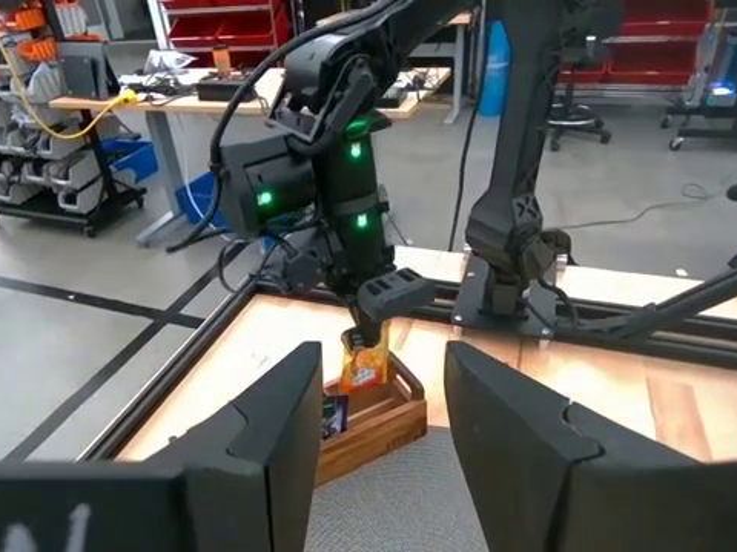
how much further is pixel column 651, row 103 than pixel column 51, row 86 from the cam 1.687 metres
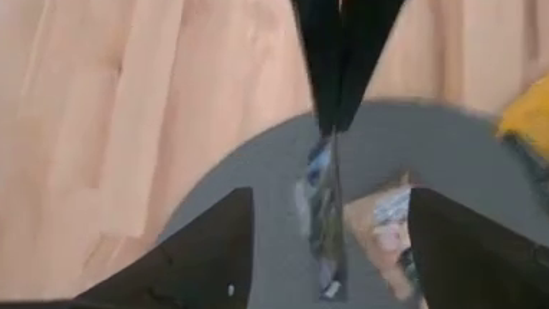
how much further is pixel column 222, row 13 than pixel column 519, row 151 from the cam 0.071 metres
